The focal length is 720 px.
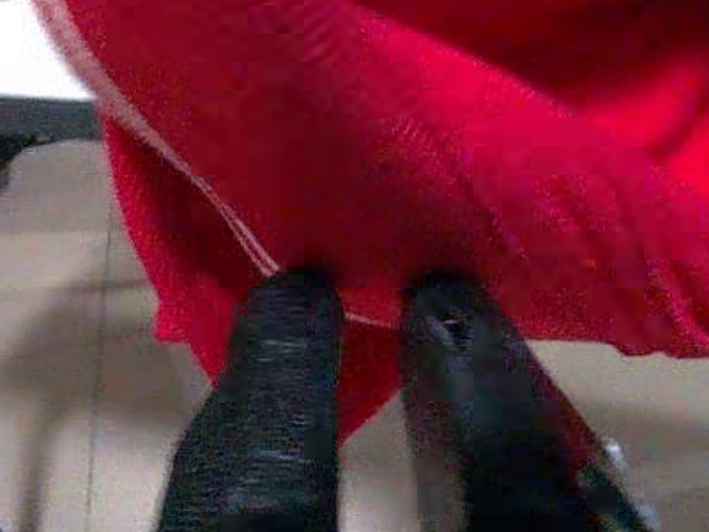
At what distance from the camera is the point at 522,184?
0.272ft

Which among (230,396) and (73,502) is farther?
(73,502)

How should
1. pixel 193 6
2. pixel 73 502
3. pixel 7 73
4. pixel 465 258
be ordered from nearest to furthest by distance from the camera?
pixel 193 6 < pixel 465 258 < pixel 7 73 < pixel 73 502

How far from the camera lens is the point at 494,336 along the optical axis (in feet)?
0.249

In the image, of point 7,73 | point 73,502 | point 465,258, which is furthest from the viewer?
point 73,502

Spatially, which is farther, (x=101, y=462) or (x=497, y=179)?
(x=101, y=462)

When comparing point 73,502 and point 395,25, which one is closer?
point 395,25

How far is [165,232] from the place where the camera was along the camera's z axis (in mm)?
105

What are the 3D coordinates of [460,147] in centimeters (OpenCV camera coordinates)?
(1.1, -1.3, 7.9)

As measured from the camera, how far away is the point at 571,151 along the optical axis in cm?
8.4

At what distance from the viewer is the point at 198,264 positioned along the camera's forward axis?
0.110 metres

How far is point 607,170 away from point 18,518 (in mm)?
952

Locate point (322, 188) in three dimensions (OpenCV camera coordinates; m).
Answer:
(-0.004, -0.009, 0.080)

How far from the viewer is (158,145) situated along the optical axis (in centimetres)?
7.9

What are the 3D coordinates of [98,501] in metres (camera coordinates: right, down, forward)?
(-0.319, 0.293, 0.872)

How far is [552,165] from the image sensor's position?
84mm

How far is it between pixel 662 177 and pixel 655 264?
0.035 ft

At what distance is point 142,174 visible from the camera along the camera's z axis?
9.6 centimetres

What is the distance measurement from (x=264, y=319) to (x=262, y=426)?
19 mm

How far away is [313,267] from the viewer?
0.300 ft
